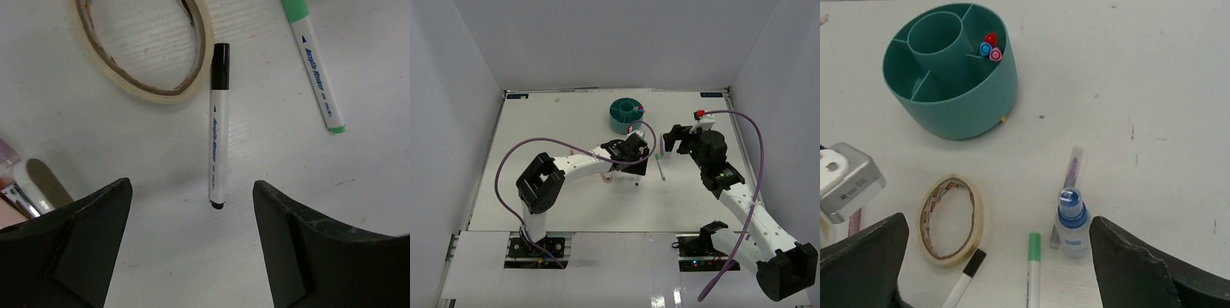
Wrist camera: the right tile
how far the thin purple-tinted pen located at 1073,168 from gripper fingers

25.7cm

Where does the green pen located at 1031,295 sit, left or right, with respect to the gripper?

Right

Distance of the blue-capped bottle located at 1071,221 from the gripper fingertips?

12.9cm

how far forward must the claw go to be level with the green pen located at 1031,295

5.0cm

